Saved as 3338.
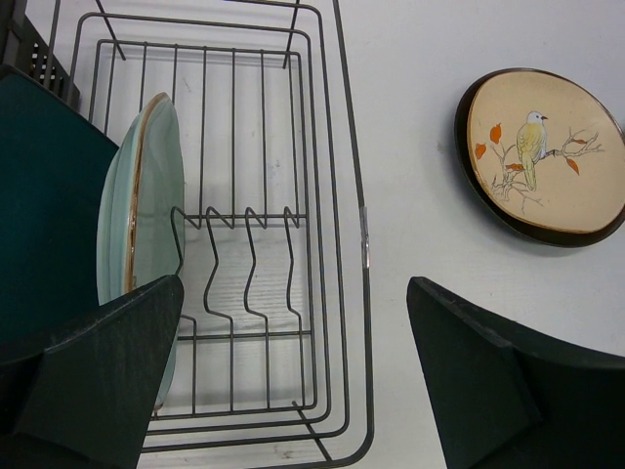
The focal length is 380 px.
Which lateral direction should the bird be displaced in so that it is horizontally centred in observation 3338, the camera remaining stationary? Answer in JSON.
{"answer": "left"}
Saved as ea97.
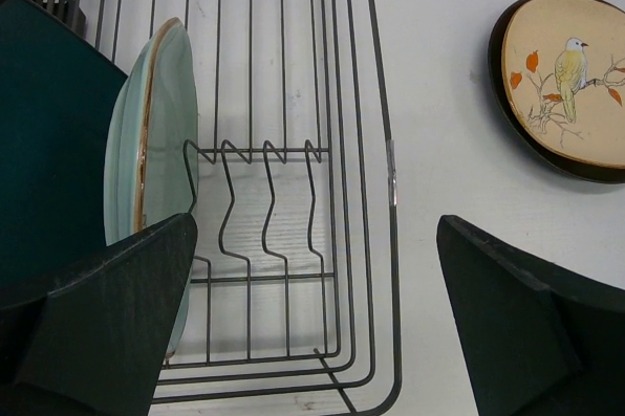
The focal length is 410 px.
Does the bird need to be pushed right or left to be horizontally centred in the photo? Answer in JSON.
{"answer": "left"}
